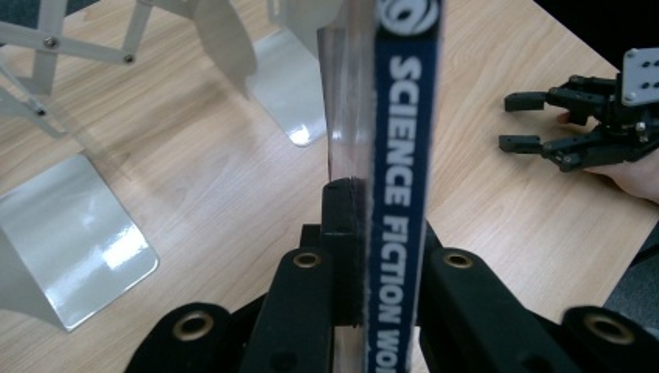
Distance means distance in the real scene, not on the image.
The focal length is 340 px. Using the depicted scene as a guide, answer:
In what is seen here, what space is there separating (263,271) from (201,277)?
5.4 centimetres

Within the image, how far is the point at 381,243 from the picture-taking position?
53 mm

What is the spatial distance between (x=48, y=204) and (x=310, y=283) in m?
0.334

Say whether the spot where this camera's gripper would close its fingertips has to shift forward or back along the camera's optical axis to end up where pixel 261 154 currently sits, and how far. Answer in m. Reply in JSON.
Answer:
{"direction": "forward", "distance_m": 0.224}

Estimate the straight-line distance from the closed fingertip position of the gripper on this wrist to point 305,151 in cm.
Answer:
23.9

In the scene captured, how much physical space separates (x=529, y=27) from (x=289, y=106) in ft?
1.126

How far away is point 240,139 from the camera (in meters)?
0.340

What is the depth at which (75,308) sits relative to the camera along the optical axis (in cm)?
27.2

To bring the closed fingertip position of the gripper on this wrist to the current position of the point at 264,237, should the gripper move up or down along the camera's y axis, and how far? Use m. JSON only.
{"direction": "down", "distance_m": 0.039}

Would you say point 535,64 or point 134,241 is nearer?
point 134,241

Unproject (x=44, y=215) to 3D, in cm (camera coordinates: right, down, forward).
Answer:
(-24.9, 2.4, 29.2)

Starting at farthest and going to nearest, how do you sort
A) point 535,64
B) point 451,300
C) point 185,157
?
1. point 535,64
2. point 185,157
3. point 451,300

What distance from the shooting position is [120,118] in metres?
0.331

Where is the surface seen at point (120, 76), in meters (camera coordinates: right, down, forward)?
(-0.216, -0.114, 0.345)

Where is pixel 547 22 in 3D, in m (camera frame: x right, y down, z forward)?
(0.294, -0.222, 0.451)

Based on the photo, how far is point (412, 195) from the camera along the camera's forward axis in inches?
1.94

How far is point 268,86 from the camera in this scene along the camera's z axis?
0.363 meters

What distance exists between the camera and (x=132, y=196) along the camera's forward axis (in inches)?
12.13

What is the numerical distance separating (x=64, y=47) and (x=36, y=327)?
0.218 meters

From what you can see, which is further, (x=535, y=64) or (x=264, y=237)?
(x=535, y=64)

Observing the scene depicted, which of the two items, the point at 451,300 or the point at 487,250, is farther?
the point at 487,250

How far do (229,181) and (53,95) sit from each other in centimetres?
19.4

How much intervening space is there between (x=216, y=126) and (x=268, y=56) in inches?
3.99

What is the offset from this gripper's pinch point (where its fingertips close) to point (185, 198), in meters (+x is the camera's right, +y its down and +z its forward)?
(-0.144, 0.003, 0.201)

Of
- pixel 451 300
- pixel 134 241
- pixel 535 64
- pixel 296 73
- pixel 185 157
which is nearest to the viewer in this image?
pixel 451 300

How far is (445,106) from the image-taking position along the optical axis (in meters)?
0.386

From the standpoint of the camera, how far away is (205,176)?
1.062ft
